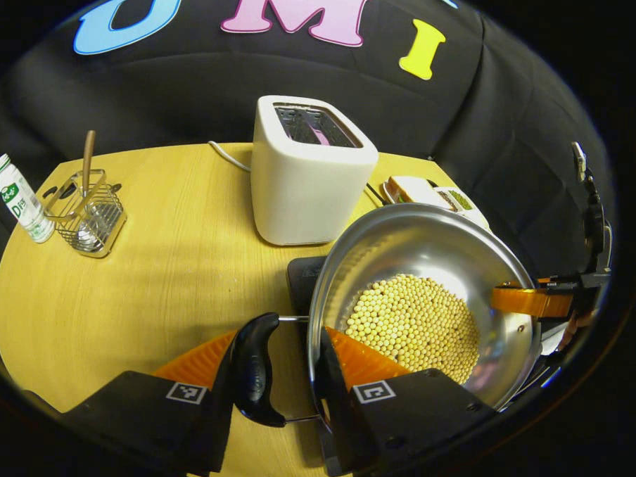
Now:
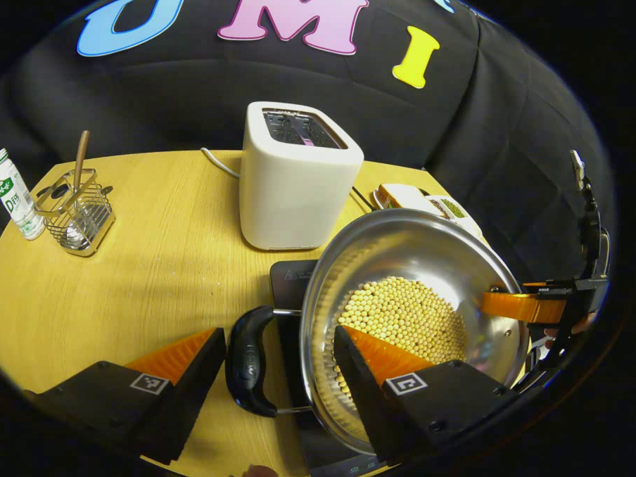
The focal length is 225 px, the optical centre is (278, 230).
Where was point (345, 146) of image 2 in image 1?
[358, 143]
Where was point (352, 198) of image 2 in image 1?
[365, 193]
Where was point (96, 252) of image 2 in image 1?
[110, 252]
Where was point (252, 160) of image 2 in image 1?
[265, 157]
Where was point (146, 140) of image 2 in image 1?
[152, 135]
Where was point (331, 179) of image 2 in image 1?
[346, 177]
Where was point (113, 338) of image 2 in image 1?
[133, 341]
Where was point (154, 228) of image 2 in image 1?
[167, 226]
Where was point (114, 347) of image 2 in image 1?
[134, 350]
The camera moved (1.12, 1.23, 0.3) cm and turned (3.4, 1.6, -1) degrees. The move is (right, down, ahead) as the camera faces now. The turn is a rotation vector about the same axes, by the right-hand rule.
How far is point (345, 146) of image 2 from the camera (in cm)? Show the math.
Same point in image 1: (358, 143)
Lens distortion: too large to triangulate
Depth by eye ≈ 22.4 cm
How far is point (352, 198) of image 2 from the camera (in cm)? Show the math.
Same point in image 1: (365, 193)
Lens distortion: too large to triangulate
Depth by eye ≈ 39.7 cm
